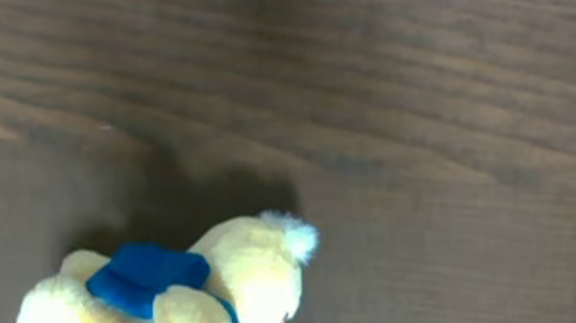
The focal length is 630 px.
### Quick one: the surface at (x=549, y=176) nearer the lens than the surface at (x=267, y=254)? Write 1 for yes and 0 for no.
0

### Taking 400mm as the threshold, is the surface at (x=120, y=64) beyond it from the camera? Write 1 for yes and 0 for no.
0

### How much distance lies between the surface at (x=551, y=275) and the surface at (x=10, y=294), point to point? A rough figure will do. Reply in plain English.
About 249mm, straight-line.

### How far is the surface at (x=10, y=294) from where the picture was taken? A rough figure will do. Reply in plain English.
Around 262mm.

### how far away is the surface at (x=551, y=275) from the camera in this shot
A rough figure will do. Reply in plain English.
Looks like 304mm.

### Quick one: depth of the surface at (x=6, y=70)? A rough figure will do. Reply in plain English.
Roughly 283mm from the viewpoint.

### how far is the surface at (x=120, y=64) from the surface at (x=134, y=144) in real life
A rough figure will do. Reply in plain English.
Around 39mm.

